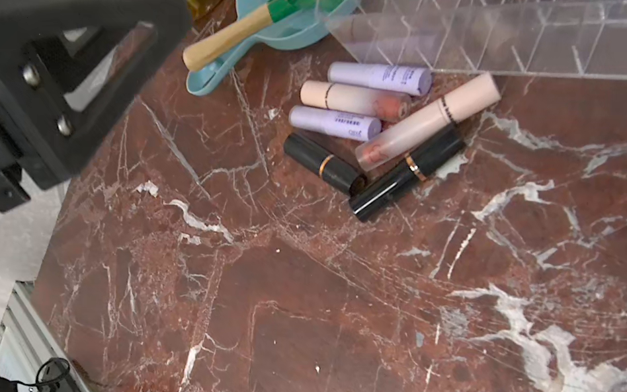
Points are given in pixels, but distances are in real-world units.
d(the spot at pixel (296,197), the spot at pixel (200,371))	0.173 meters
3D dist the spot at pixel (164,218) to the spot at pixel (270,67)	0.186 meters
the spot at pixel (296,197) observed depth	0.381 meters
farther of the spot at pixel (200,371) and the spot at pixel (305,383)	the spot at pixel (200,371)
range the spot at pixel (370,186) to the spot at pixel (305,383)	0.142 meters
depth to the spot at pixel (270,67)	0.445 meters
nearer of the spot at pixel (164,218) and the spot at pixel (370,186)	the spot at pixel (370,186)
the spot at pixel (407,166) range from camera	0.312 meters
